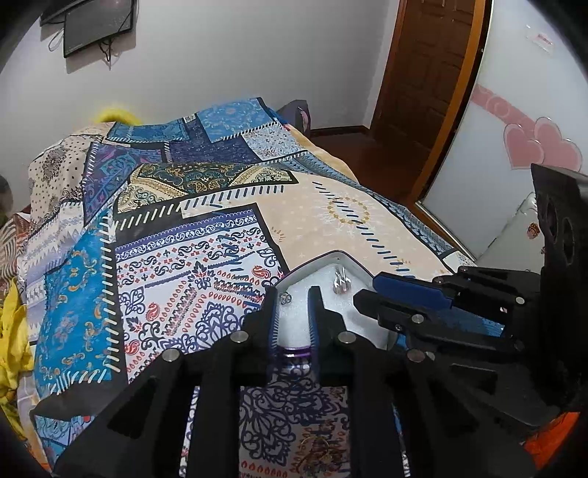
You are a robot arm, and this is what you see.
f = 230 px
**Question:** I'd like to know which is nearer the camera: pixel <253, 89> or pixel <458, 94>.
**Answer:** pixel <458, 94>

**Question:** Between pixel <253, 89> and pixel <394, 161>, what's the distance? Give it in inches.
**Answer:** 51.0

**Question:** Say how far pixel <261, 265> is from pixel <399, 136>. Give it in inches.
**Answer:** 78.5

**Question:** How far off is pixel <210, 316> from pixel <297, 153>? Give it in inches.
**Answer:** 18.0

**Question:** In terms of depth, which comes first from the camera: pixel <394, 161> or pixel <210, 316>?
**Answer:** pixel <210, 316>

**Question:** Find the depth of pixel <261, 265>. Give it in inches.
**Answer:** 8.4

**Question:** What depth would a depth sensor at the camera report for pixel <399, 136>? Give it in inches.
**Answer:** 67.0

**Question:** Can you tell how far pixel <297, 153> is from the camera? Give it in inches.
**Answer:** 20.9

